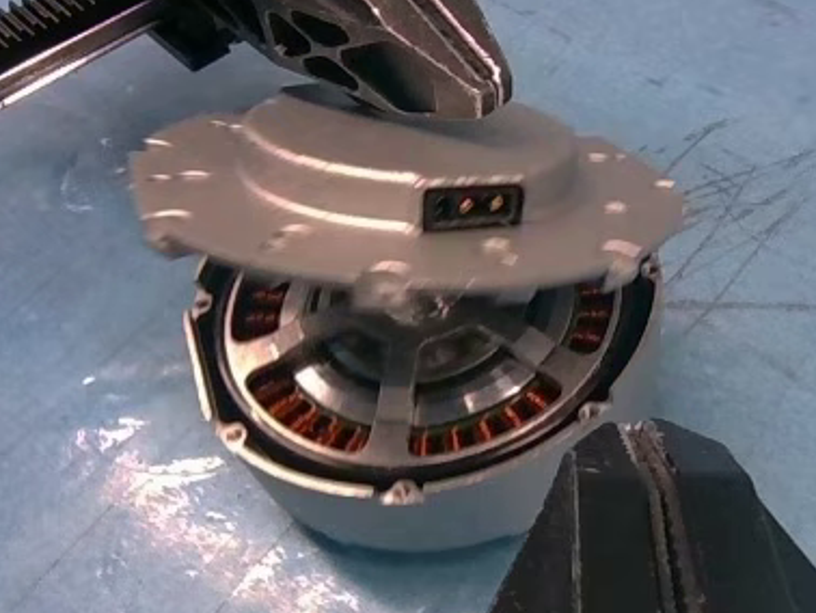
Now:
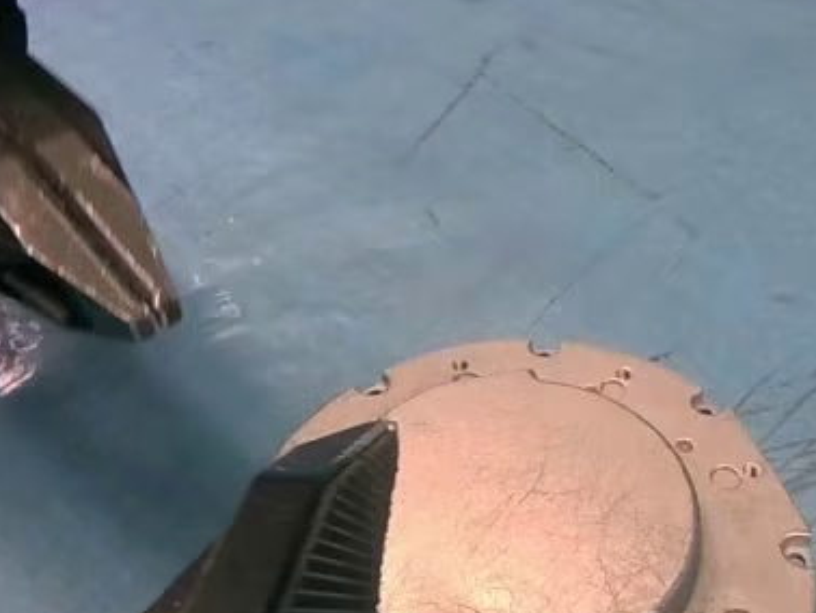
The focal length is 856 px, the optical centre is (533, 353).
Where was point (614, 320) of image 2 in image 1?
hidden
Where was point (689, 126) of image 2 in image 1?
out of view
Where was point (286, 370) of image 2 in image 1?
hidden
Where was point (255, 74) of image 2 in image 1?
out of view
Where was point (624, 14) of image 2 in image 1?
out of view
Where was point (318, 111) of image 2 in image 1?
out of view
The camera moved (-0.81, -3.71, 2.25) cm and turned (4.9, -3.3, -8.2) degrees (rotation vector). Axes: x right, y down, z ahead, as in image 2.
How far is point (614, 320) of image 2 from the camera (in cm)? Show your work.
In image 1: hidden, so can't triangulate
Depth: about 23.0 cm
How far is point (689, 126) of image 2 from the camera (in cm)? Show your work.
In image 1: out of view, so can't triangulate
Depth: about 28.4 cm
